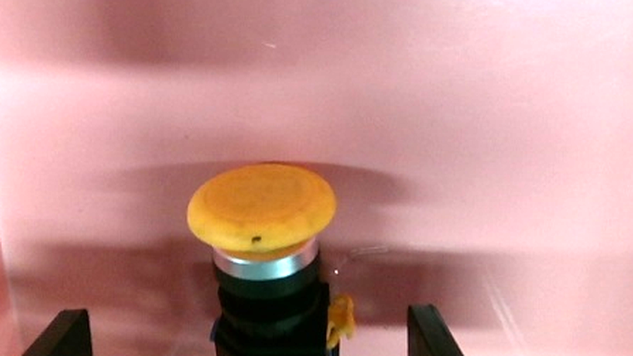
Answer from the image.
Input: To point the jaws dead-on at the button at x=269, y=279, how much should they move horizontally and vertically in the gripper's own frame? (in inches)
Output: It needs 0.2 inches right and 0.9 inches up.
